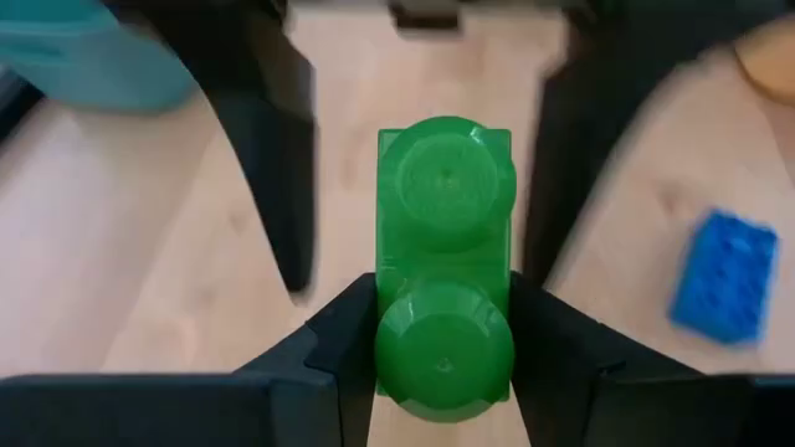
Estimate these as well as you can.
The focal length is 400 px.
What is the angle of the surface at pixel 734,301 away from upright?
About 85°.

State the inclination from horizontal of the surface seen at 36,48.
About 84°.

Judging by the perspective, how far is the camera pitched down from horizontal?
About 60°.

